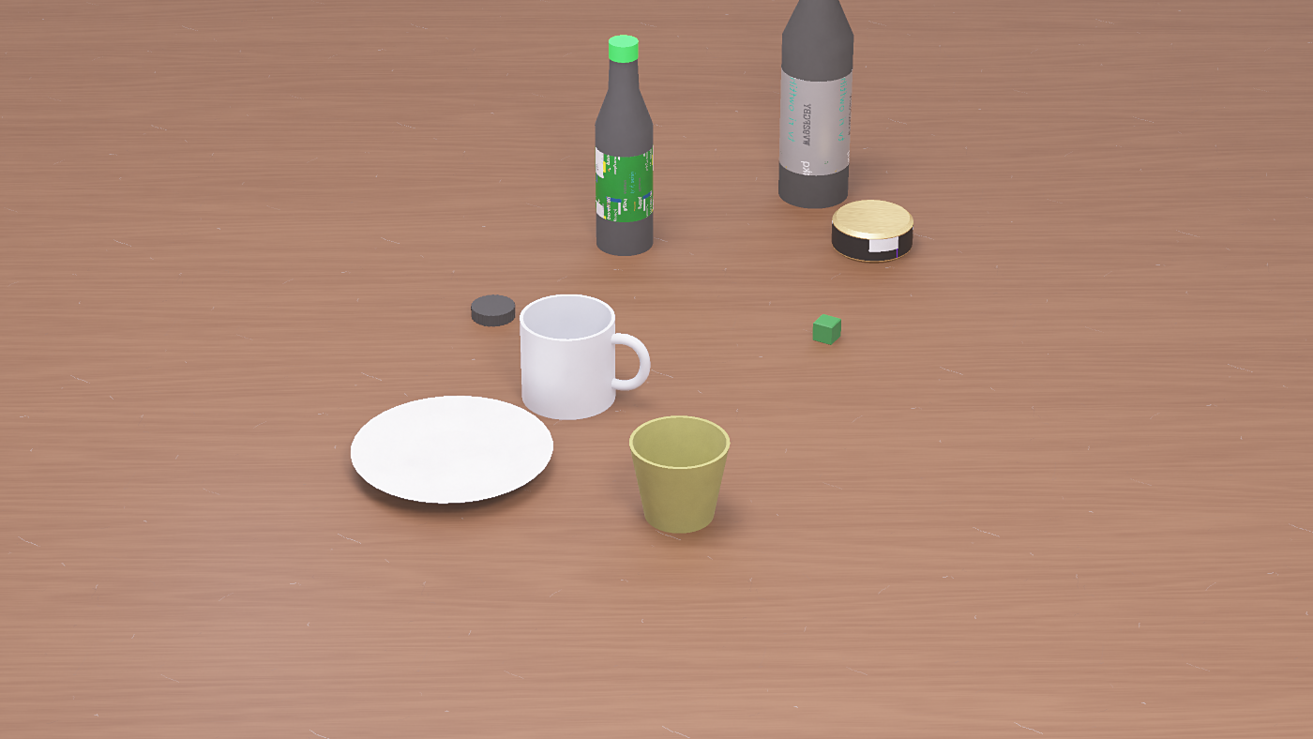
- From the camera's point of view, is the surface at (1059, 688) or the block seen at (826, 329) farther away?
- the block seen at (826, 329)
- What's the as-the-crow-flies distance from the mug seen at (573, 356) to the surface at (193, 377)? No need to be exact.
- approx. 39 cm
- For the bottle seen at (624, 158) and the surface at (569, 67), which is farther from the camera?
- the surface at (569, 67)
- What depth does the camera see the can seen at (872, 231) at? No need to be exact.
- approx. 291 cm
